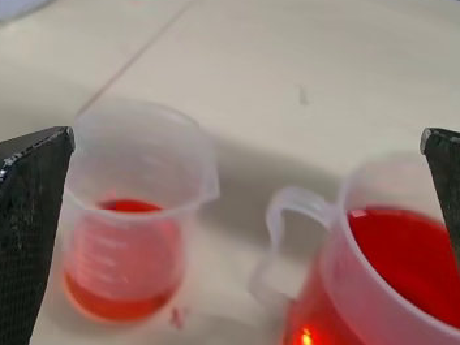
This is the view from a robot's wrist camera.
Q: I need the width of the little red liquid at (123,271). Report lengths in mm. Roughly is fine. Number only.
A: 58
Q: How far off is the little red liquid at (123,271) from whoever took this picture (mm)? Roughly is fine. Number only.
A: 237
